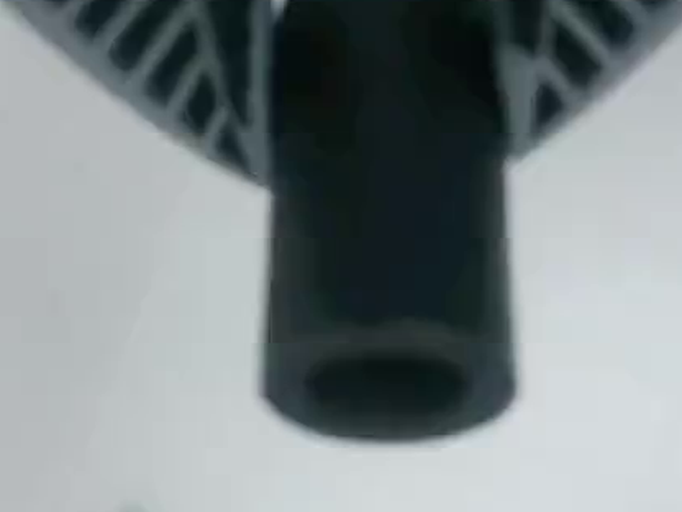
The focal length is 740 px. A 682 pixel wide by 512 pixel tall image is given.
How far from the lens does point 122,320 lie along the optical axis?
1.057 feet

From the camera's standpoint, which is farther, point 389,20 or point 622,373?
point 622,373

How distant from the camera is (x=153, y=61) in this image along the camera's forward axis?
96mm

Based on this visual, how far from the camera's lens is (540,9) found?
9.9 cm

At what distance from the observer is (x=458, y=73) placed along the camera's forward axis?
0.11 m

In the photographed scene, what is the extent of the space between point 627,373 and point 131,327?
22.9cm

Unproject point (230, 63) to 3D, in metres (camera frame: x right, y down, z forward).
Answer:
(-0.016, -0.027, 0.106)

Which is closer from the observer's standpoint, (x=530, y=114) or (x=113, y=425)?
(x=530, y=114)

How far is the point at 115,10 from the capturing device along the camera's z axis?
8.9cm

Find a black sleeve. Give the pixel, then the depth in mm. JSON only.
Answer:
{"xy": [389, 225], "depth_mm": 101}

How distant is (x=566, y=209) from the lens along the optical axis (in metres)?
0.38

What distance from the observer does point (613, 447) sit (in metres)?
0.34

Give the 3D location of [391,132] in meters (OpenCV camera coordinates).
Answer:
(0.007, -0.018, 0.107)

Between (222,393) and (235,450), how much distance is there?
0.082ft

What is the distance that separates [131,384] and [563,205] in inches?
8.78

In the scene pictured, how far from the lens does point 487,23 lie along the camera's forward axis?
122 mm

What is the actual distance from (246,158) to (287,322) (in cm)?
3.3

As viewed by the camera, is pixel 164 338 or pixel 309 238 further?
pixel 164 338
